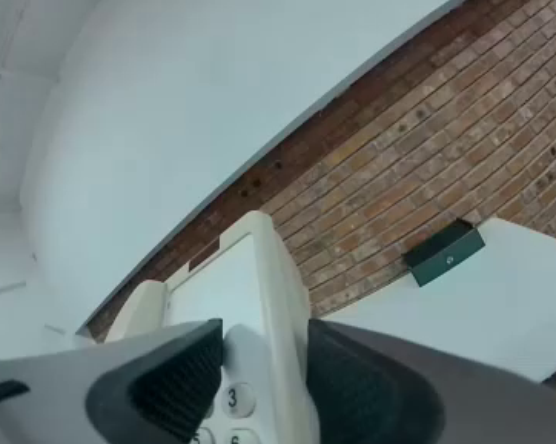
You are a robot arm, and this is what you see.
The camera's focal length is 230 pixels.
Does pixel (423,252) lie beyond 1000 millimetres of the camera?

no

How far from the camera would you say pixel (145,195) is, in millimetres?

1004

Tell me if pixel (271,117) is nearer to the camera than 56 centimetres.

no

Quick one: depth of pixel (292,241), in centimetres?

95.8

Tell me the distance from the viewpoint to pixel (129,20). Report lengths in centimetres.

89.3

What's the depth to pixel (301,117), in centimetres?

74.5

